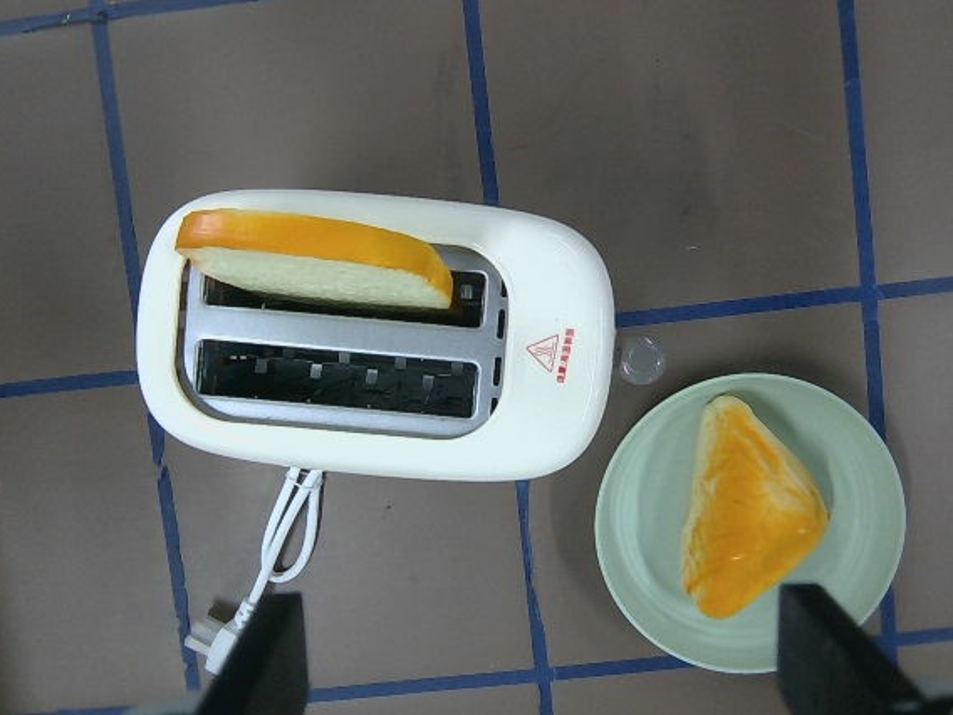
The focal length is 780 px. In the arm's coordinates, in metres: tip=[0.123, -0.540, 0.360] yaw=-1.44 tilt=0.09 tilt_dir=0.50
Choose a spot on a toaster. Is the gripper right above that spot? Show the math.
Toaster: pixel (487, 388)
Where the gripper would land: (520, 436)
Gap right in the image ~ -0.014 m
Gap up in the image ~ 0.022 m
Image right, in the arm's axes = (cos(yaw), sin(yaw)) = (cos(-1.44), sin(-1.44)) = (0.130, -0.991)
Image up, in the arm's axes = (-sin(yaw), cos(yaw)) = (0.991, 0.130)
Move = gap right * image right + gap up * image up = -0.014 * (0.130, -0.991) + 0.022 * (0.991, 0.130) = (0.020, 0.017) m
New position = tip + move = (0.123, -0.540) + (0.020, 0.017) = (0.143, -0.523) m
Length of the move = sqrt(0.020**2 + 0.017**2) = 0.026 m
Lined up (within 0.02 m)? 0.026 >= 0.02, so no
